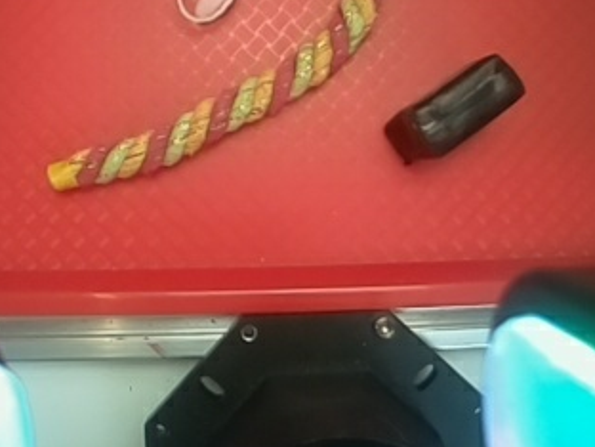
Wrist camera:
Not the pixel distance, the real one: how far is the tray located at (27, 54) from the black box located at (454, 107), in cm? roughly 19.6 centimetres
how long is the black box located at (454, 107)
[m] About 0.061 metres, I think.
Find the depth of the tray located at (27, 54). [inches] Depth: 11.7 inches.
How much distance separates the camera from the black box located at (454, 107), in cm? 25.5 centimetres from the camera.
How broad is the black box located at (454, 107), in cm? Just about 2.3 centimetres.
